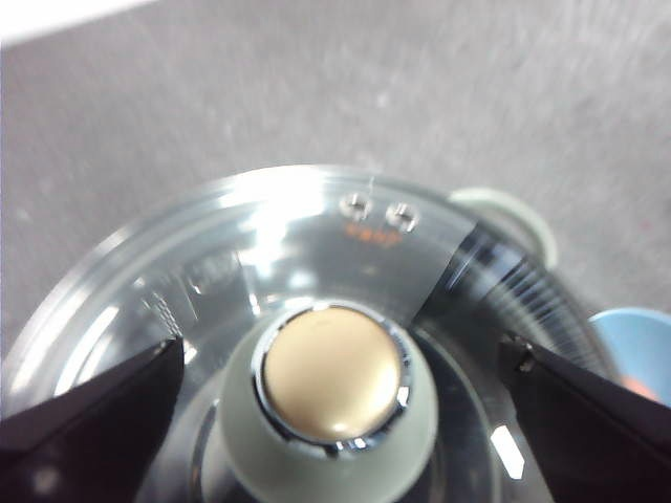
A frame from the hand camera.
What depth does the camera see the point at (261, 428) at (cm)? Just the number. 13.1
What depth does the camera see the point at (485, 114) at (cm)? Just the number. 47.1
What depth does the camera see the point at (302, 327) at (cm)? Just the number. 14.0
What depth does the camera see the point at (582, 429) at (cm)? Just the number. 9.6
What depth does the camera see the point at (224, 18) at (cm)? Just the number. 53.3
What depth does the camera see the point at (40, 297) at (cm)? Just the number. 34.6
